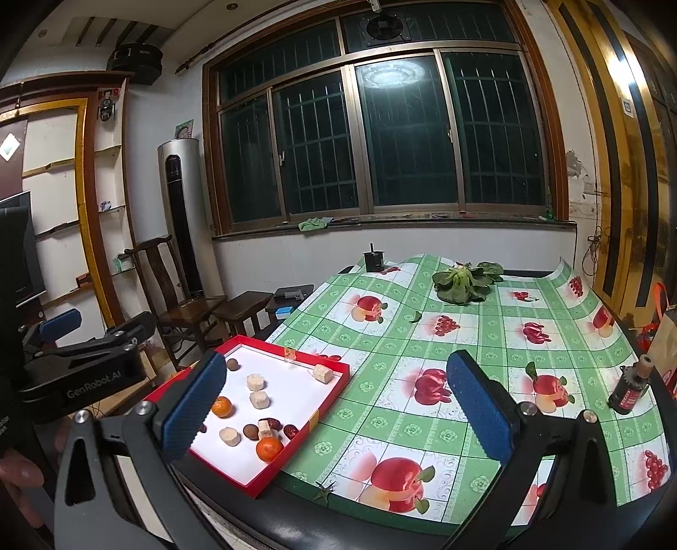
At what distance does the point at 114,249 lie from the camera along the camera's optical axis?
1.439m

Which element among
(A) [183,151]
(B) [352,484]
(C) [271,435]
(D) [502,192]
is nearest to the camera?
(B) [352,484]

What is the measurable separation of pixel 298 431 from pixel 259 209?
1965 millimetres

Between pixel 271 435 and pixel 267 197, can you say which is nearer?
pixel 271 435

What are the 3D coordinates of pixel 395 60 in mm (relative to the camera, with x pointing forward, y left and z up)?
(1271, -409, 1485)

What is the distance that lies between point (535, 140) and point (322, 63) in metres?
1.544

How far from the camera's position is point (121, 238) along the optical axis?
1.490 meters

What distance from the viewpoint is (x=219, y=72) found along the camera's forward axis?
1708mm

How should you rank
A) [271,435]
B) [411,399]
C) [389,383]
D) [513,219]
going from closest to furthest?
1. [271,435]
2. [411,399]
3. [389,383]
4. [513,219]

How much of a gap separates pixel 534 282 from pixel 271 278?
1.760 m

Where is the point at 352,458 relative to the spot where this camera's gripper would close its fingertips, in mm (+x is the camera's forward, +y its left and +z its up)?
(133, -20, -182)

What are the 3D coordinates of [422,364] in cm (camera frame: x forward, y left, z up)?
(42.2, -15.1, -14.9)

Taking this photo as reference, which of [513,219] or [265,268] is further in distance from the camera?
[265,268]

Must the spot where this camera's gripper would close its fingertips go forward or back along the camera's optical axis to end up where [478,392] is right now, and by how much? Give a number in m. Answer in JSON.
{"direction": "back", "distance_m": 0.048}

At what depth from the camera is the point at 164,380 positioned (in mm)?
1500

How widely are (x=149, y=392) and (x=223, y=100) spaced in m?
2.476

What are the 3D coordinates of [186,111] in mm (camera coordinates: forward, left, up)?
(1777, 1401, 1574)

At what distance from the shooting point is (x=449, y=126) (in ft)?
4.070

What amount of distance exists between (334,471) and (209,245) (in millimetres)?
2012

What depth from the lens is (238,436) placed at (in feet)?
0.918

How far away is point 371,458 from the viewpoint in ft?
0.846

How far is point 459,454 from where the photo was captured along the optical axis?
0.773 feet

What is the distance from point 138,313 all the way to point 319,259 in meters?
1.550

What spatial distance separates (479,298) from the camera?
2.032 ft

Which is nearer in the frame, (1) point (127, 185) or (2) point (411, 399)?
(2) point (411, 399)

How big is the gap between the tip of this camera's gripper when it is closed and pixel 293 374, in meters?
0.336

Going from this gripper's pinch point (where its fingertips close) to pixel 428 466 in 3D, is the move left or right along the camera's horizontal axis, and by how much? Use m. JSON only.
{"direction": "right", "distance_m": 0.107}
